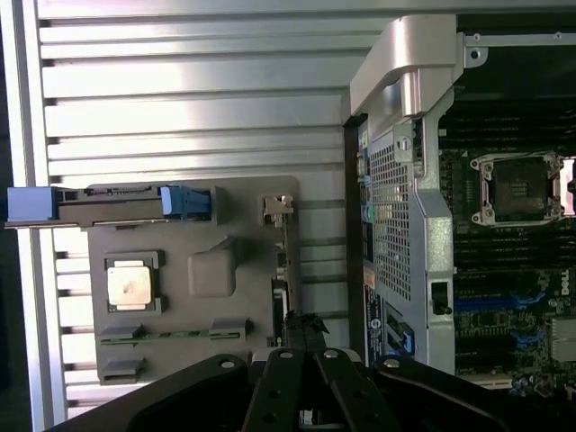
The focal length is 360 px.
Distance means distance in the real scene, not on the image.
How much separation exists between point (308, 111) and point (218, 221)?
0.15 metres

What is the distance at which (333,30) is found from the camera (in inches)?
14.46

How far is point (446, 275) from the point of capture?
210mm

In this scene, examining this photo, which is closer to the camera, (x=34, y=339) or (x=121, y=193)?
(x=121, y=193)

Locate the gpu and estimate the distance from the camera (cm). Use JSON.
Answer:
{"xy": [280, 270], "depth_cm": 30.2}

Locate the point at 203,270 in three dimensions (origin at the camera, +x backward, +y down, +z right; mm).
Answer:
(-229, 32, -54)

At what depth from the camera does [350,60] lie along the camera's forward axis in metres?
0.37

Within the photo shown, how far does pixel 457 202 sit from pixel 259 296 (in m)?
0.23

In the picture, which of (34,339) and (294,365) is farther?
(34,339)

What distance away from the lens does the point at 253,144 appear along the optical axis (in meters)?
0.37

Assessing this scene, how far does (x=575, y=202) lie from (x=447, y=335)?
25.5 cm

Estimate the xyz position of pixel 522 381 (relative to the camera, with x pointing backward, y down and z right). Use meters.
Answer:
(-0.367, 0.169, 0.247)

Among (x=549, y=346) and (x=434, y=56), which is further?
(x=549, y=346)

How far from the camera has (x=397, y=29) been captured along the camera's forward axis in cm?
20.7

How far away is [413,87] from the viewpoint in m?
0.21

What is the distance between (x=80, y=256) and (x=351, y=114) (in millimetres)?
311

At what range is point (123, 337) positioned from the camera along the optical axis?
342mm

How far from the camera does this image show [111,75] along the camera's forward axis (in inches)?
14.41
